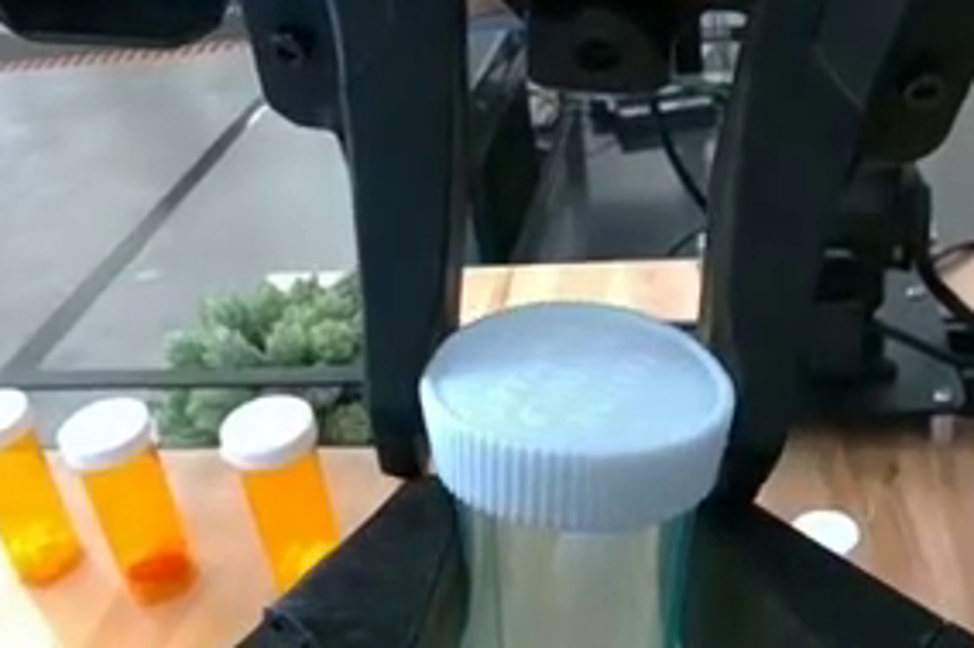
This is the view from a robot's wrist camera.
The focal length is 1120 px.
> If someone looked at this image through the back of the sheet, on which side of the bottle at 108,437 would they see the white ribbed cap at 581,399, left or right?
left
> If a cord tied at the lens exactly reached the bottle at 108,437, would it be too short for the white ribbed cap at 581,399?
no
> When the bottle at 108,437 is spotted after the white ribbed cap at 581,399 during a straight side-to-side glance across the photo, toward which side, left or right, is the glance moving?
left
